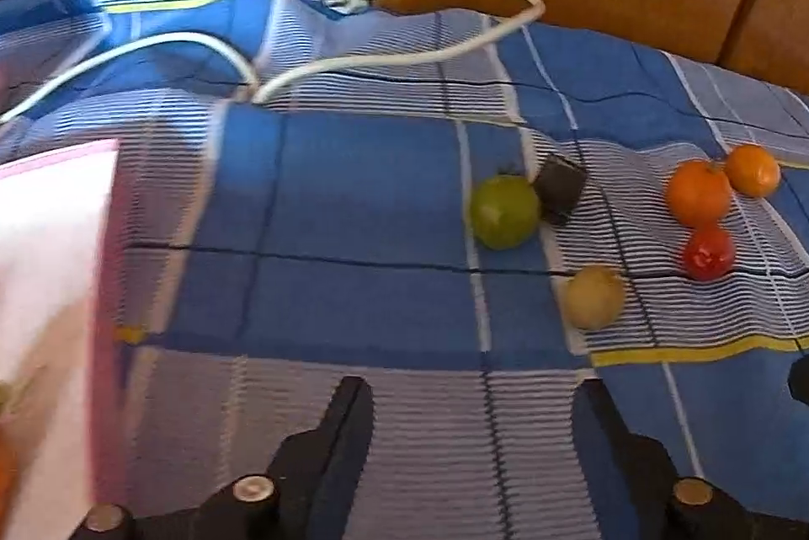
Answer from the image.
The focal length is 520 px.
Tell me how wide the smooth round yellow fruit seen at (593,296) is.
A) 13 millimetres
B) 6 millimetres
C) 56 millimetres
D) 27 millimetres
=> D)
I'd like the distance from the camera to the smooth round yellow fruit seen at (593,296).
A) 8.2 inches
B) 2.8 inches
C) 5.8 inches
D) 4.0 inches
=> A)
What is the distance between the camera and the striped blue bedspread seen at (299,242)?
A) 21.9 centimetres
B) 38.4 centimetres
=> A)
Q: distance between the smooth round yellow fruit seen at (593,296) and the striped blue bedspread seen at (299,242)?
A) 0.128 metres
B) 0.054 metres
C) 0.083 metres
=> A)
